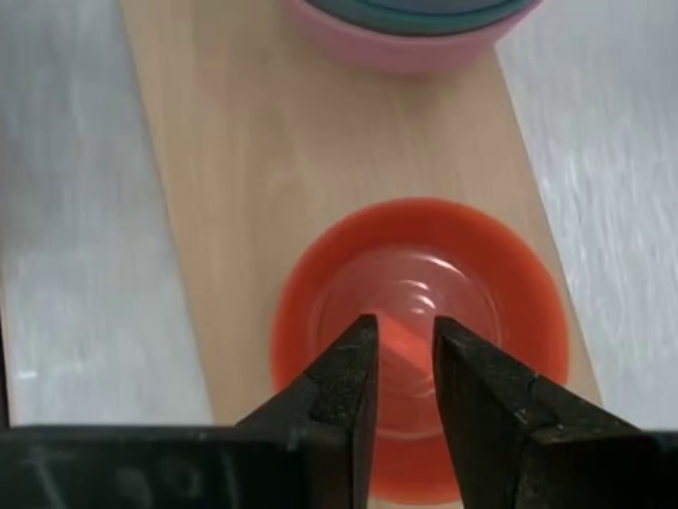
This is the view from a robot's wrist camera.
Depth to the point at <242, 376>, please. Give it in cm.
26.2 cm
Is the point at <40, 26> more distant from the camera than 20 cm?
Yes
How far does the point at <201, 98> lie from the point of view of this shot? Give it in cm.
27.4 cm
